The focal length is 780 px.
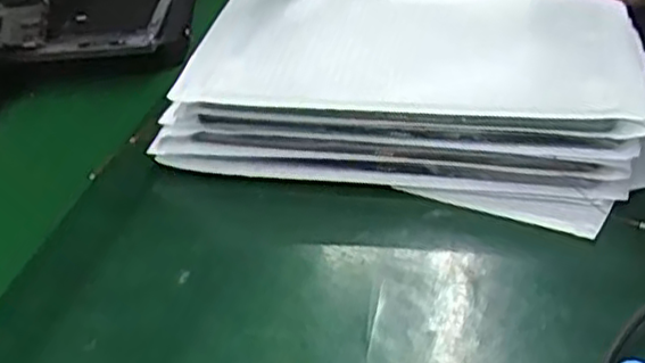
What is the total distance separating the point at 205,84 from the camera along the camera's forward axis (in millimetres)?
496

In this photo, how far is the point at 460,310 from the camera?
0.382 metres

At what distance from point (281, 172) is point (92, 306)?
137 millimetres

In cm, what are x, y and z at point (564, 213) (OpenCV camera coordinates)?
(14.0, 1.8, 44.1)

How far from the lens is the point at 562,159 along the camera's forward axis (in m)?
0.439

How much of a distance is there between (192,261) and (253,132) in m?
0.091

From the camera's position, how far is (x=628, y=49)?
20.48 inches

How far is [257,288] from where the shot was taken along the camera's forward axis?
1.334 feet

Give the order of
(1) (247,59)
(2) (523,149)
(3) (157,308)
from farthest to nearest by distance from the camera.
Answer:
1. (1) (247,59)
2. (2) (523,149)
3. (3) (157,308)

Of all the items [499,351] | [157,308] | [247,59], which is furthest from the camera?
[247,59]

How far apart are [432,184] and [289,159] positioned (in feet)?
0.288

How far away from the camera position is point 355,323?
0.380 m

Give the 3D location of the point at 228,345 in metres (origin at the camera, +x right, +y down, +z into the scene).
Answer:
(-0.045, 0.079, 0.377)

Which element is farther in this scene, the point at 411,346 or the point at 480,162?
the point at 480,162

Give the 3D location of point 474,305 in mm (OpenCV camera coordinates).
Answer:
(76, 62, 384)

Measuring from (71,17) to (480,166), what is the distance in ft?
1.349

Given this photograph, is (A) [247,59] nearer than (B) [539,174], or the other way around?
(B) [539,174]

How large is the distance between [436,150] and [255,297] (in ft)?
0.456

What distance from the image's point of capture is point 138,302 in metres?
0.406

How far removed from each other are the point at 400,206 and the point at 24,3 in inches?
16.36

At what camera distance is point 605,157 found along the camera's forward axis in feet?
1.414

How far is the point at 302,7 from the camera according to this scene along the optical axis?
22.89 inches

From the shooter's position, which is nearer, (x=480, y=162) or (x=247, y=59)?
(x=480, y=162)
